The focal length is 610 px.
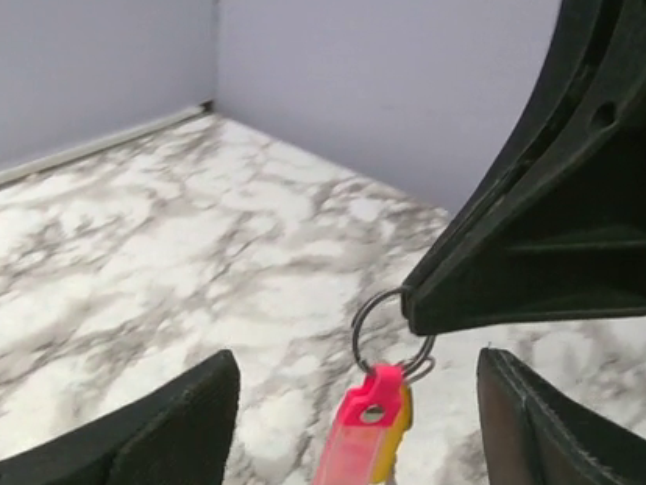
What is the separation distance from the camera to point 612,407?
18.79 inches

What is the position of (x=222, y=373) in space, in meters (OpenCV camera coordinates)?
(-0.022, 0.029, 0.134)

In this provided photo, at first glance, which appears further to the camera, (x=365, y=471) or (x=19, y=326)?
(x=19, y=326)

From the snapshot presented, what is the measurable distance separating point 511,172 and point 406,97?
0.58 metres

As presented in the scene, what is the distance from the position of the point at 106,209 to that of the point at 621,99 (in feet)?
1.76

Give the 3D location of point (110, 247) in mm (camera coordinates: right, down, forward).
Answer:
(-187, 5, 565)

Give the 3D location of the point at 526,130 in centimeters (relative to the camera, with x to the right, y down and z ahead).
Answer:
(6.4, -3.5, 18.9)

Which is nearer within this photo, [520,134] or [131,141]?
[520,134]

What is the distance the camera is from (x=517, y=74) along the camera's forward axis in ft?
2.17

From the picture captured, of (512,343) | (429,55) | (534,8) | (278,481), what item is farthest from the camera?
(429,55)

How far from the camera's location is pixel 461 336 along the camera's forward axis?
52.9 centimetres

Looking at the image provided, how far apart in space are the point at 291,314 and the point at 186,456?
413 mm

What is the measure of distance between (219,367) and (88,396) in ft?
1.07

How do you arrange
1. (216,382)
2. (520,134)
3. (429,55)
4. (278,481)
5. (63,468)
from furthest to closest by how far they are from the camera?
1. (429,55)
2. (278,481)
3. (520,134)
4. (216,382)
5. (63,468)

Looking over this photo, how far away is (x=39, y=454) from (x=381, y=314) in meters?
0.46

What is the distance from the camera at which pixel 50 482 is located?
0.07 m

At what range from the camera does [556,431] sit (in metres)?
0.09

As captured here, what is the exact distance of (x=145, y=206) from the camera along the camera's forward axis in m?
0.63

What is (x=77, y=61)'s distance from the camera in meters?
0.69

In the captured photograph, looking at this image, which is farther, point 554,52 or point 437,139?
point 437,139

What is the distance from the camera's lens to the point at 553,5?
0.62m

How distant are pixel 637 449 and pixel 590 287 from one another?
4.73 inches

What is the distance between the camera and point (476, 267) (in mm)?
179
